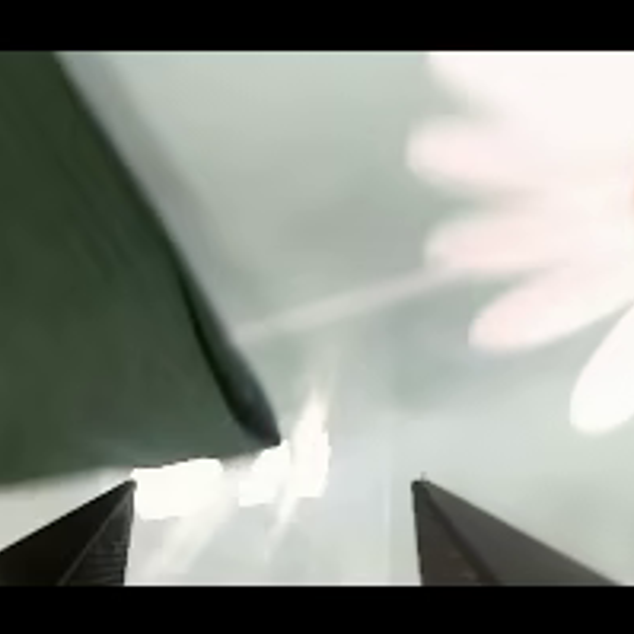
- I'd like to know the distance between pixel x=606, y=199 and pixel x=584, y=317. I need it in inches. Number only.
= 1.1
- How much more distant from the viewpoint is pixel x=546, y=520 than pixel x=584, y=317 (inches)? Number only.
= 1.2
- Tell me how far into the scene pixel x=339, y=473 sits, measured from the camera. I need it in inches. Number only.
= 8.6
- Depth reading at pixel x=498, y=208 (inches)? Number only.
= 6.4
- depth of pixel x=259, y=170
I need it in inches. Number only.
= 7.0
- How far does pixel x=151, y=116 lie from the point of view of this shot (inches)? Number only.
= 7.2
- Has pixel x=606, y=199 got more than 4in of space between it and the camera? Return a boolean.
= true
